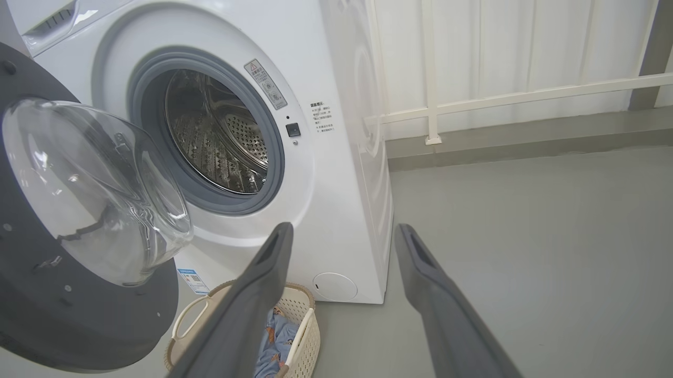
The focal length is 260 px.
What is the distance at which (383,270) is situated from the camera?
0.631m

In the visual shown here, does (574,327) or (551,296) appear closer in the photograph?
(574,327)

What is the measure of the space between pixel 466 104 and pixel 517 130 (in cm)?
26.8

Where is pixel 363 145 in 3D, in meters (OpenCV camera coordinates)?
(0.054, -0.121, 0.494)

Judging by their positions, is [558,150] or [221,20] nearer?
[221,20]

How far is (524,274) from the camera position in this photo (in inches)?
24.54

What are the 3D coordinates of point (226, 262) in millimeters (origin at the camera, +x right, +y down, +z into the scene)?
(-279, 140, 670)

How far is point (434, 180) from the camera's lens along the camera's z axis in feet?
3.642

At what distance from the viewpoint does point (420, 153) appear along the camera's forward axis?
1.198m

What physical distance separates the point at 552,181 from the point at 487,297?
0.604 m

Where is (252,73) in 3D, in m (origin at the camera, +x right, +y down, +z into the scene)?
(-0.130, -0.215, 0.410)

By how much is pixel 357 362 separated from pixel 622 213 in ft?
2.787

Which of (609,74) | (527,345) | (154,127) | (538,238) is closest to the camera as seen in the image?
(527,345)

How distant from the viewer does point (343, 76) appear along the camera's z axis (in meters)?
0.390

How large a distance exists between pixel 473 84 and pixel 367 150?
0.916 m

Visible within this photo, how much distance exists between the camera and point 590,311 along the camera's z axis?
50.9cm

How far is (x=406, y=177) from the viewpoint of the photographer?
1.194 meters

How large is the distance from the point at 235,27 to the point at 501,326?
2.381 ft

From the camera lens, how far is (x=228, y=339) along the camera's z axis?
6.1cm

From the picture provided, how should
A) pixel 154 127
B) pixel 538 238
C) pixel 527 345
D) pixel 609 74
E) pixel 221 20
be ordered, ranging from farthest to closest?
1. pixel 609 74
2. pixel 538 238
3. pixel 154 127
4. pixel 527 345
5. pixel 221 20

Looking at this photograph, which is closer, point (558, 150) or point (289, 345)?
point (289, 345)

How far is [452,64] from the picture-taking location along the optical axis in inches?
43.77

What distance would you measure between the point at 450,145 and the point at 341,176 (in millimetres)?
942
